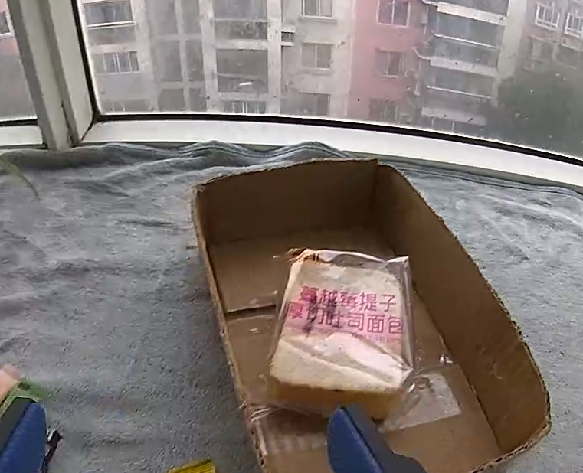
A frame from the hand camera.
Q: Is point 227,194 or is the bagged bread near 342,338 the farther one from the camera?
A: Point 227,194 is deeper.
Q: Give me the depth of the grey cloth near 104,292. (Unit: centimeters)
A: 34.5 cm, roughly.
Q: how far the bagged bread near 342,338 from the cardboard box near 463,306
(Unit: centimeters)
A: Around 10.0 cm.
